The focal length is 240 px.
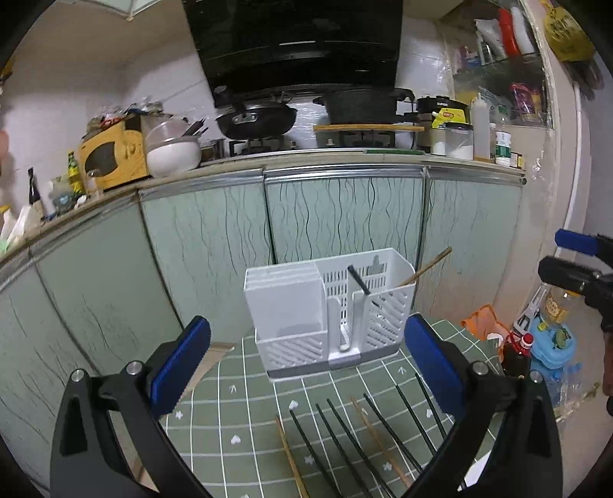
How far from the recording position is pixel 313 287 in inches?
12.30

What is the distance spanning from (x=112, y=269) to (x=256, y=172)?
1.698 feet

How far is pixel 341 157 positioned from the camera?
578 mm

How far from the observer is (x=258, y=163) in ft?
1.963

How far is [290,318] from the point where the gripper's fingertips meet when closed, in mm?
205

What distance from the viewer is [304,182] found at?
0.611m

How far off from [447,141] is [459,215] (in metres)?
0.256

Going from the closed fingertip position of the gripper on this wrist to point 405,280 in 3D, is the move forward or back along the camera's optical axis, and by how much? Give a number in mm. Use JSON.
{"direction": "forward", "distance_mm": 191}

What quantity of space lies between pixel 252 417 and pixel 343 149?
69.3cm

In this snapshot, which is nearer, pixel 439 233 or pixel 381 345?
pixel 381 345

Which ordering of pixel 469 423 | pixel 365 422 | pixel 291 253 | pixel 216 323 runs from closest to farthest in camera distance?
pixel 469 423 < pixel 365 422 < pixel 291 253 < pixel 216 323

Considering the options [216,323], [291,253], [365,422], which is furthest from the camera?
[216,323]

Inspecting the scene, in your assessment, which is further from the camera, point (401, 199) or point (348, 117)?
point (348, 117)

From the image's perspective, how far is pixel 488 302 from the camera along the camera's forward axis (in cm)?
75.5

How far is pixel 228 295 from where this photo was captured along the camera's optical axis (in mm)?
786

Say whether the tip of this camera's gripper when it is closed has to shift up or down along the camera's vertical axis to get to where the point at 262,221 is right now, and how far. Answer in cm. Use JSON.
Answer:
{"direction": "up", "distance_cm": 12.7}

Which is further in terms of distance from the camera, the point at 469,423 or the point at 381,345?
the point at 381,345

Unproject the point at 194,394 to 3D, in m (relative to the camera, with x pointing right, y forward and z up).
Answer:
(-0.193, 0.320, -0.242)

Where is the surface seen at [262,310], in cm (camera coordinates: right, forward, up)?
(-6.1, 31.7, -7.8)

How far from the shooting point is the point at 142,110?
0.668m

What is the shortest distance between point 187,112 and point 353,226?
1.110m

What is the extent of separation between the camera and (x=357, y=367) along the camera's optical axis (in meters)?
0.375

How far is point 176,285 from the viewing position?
2.564 ft

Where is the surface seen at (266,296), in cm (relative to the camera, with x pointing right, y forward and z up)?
(-5.4, 30.8, -5.6)

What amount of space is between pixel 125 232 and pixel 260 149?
0.604 meters

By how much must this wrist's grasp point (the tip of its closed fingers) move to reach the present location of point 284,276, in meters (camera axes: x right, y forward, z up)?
(-0.030, 0.195, 0.004)

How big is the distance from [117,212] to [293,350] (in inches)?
25.90
